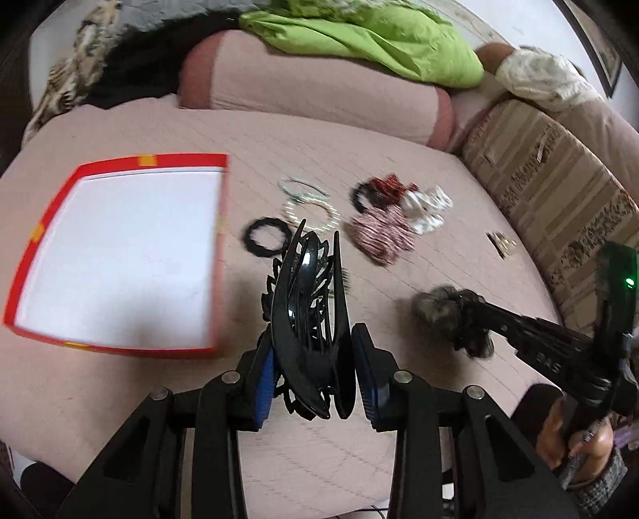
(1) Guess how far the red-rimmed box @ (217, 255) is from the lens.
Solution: I'd say 22.8cm.
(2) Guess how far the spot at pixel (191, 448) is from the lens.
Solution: I'd say 12.0cm.
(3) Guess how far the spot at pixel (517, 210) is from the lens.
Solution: I'd say 48.0cm.
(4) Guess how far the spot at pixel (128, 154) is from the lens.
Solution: I'd say 29.4cm.
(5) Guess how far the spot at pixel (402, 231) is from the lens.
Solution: I'd say 30.5cm.
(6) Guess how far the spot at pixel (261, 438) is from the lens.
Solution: I'd say 15.3cm.
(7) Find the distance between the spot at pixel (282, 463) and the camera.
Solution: 14.5cm.
